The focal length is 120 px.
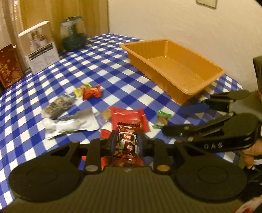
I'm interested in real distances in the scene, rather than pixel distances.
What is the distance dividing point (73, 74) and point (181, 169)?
387 millimetres

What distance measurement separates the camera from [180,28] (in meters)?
0.412

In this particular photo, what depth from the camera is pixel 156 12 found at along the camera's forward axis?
0.436 metres

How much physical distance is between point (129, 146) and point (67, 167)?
0.095 metres

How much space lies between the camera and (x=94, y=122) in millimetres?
229

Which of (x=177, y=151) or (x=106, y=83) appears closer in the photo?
(x=177, y=151)

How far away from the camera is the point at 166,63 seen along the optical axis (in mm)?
396

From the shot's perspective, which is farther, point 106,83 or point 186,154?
point 106,83

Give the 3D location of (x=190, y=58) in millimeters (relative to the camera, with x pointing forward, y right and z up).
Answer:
(352, 210, 153)

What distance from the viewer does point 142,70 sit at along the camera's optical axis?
339 mm

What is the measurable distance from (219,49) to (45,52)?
68.5 cm

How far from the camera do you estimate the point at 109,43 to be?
0.546m

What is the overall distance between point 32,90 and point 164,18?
1.957 ft

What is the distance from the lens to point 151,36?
0.536m

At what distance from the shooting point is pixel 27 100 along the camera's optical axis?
0.278 meters

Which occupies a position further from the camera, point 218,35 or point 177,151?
point 218,35

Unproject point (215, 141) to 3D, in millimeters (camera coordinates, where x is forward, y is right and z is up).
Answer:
(93, 87, -38)
